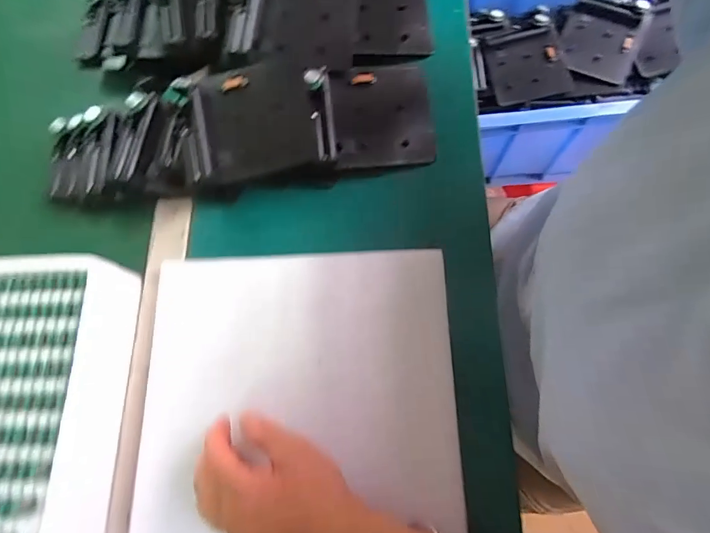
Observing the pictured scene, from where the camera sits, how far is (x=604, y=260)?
248mm

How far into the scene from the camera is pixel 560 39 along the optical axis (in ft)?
1.994

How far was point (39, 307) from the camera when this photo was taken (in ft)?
1.151

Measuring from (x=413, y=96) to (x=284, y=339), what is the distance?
0.922 feet

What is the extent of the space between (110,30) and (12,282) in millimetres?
297

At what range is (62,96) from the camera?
59.3 centimetres

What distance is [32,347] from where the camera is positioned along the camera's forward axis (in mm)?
341

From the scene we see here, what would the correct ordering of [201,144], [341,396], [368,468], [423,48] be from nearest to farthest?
[368,468] → [341,396] → [201,144] → [423,48]

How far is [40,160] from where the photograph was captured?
24.43 inches

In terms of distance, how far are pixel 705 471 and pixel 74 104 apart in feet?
2.659

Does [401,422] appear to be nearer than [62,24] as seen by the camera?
Yes

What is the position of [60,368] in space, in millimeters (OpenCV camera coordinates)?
(-249, 86, 335)

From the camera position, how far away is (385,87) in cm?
40.8

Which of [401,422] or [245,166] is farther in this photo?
[245,166]

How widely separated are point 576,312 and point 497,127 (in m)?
0.326

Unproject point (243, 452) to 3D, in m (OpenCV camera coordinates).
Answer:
(-0.081, 0.136, 0.291)

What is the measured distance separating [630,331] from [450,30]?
37.6cm

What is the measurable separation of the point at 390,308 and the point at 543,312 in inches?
4.97

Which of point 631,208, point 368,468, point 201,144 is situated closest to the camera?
point 631,208

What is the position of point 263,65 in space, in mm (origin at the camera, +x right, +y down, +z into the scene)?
(-93, -204, 393)

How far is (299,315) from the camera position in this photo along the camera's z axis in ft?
1.173

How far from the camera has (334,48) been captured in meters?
0.415

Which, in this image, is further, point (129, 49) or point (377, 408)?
point (129, 49)
